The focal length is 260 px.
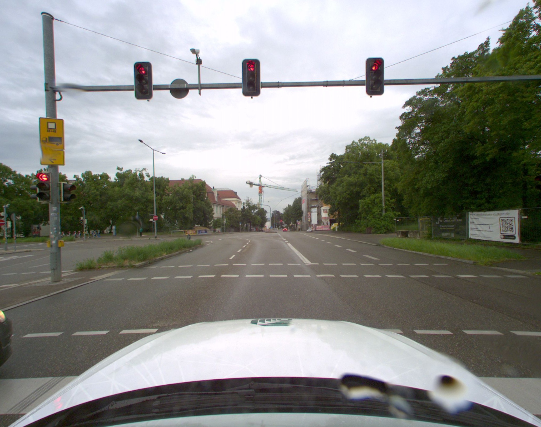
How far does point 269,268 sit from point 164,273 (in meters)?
3.45

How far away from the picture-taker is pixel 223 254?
13205 millimetres

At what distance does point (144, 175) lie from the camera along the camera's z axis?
173 feet

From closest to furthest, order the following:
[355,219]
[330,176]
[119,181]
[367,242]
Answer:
[367,242] → [355,219] → [330,176] → [119,181]

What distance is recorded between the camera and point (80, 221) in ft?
159

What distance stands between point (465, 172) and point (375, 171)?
2014 centimetres

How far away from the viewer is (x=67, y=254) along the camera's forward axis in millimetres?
17232

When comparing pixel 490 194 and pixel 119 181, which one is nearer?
pixel 490 194

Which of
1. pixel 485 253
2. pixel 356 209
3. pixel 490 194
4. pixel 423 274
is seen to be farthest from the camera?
pixel 356 209

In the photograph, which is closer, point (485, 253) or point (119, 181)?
point (485, 253)

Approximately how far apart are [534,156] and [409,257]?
6.19m

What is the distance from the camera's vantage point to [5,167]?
143ft

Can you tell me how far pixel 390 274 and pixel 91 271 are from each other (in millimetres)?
10468

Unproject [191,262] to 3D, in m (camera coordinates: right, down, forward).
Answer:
(-3.34, 2.05, 10.71)

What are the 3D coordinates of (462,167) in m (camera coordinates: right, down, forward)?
(12.08, -2.81, 16.29)

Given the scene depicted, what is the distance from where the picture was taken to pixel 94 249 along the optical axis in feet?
69.9

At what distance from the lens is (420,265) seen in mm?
9495

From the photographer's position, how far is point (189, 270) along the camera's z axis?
8633 mm

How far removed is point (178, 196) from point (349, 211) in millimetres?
32919

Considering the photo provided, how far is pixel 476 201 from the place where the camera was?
16.0 meters

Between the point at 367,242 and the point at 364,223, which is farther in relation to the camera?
the point at 364,223

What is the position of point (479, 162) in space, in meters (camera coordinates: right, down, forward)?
(12.32, -2.94, 15.32)

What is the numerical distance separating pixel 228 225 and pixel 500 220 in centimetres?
5899
